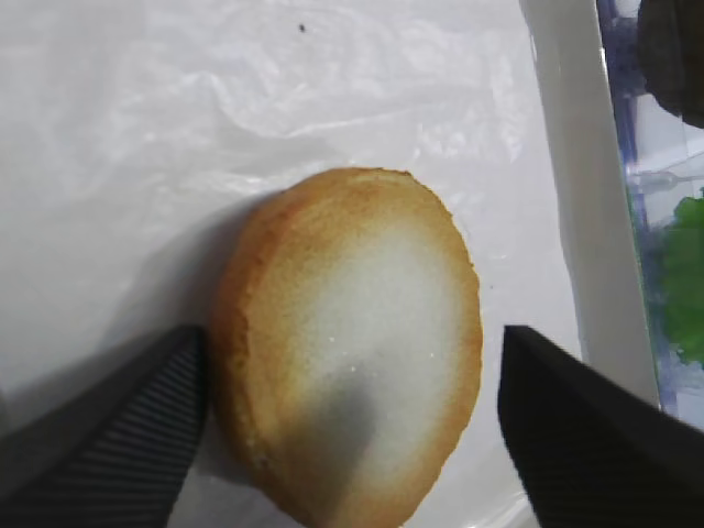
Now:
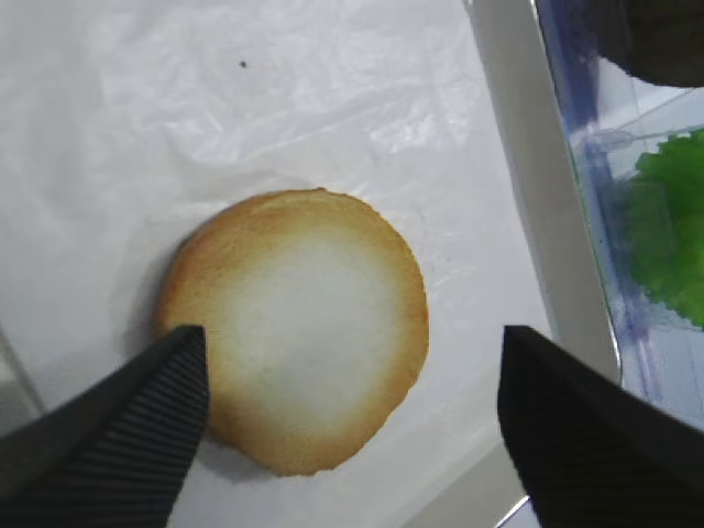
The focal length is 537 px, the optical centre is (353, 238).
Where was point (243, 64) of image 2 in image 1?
[302, 28]
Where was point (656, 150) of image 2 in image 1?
[699, 194]
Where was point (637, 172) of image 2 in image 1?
[675, 218]
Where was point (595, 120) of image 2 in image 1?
[635, 161]
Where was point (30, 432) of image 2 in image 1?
on the gripper
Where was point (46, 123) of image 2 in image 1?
[73, 47]
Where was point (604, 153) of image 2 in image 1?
[642, 196]
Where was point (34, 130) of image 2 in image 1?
[58, 52]
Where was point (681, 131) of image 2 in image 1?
out of view
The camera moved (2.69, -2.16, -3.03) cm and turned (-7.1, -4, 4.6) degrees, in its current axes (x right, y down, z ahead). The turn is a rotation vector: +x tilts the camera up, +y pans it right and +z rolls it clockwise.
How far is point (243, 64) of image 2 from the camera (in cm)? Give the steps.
Same point in image 1: (302, 28)
Lens distortion: small
Corrected for the turn = (302, 28) rotated by (7.1, 4, -4.6) degrees = (317, -48)
Shift in y = -48 - 64 = -112 px
Pixels from centre = -48 - 238 = -286 px
Depth = (focal length × move down - pixels from centre × move ahead) / shift = (537 × (-2.16) - (-286) × (-3.03)) / (-112) = (-1159.92 - 866.58) / (-112) = -2026.5 / (-112) = 18.1 cm
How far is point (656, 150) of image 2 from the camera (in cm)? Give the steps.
Same point in image 1: (699, 194)
Lens distortion: small
Corrected for the turn = (699, 194) rotated by (7.1, 4, -4.6) degrees = (755, 91)
Shift in x = 755 - 656 = 99 px
Pixels from centre = 755 - 353 = 402 px
Depth = (focal length × move right - pixels from centre × move ahead) / shift = (537 × 2.69 - 402 × (-3.03)) / 99 = (1444.53 - (-1218.06)) / 99 = 2662.59 / 99 = 26.9 cm
